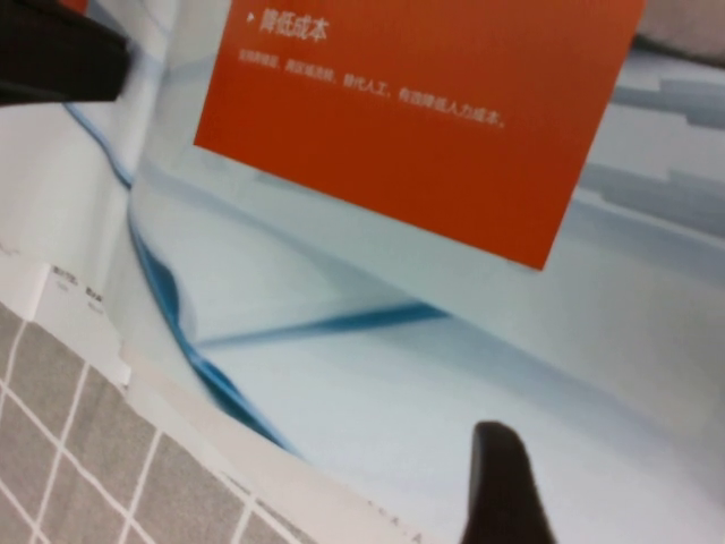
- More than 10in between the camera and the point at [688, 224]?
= no
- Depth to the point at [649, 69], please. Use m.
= 0.144
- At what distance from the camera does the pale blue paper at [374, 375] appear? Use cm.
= 18.1
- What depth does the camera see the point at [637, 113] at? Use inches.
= 5.7
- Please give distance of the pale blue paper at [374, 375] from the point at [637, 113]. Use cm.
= 8.8
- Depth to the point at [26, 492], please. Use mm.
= 287
